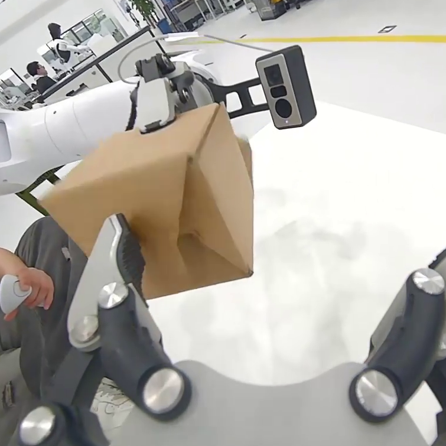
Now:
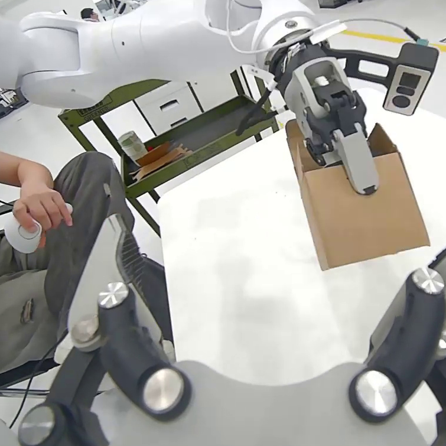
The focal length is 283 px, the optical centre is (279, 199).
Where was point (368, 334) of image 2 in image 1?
[332, 355]
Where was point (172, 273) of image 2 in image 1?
hidden
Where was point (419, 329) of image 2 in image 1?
on the gripper
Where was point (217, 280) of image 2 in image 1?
[182, 329]
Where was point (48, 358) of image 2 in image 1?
hidden
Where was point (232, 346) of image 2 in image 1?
hidden
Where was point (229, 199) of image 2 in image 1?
hidden
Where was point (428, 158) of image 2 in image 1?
[369, 159]
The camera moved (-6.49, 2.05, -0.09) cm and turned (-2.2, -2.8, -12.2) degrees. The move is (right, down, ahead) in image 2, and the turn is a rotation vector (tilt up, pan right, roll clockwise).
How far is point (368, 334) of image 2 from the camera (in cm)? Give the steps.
In image 1: (332, 355)
Lens distortion: small
With the camera's turn undone = (332, 355) rotated by (2.2, 2.8, 12.2) degrees = (312, 351)
Parallax in x = 312 - 368 = -56 px
Pixels from centre = 312 - 279 = 33 px
Depth = (focal length * move right - pixels from centre * move ahead) / parallax = (283 * (-6.49) - 33 * (-0.09)) / (-56) = (-1836.67 - (-2.97)) / (-56) = -1833.7 / (-56) = 32.7 cm
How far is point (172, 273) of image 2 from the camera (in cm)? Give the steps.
In image 1: hidden, so can't triangulate
Depth ≈ 48.4 cm
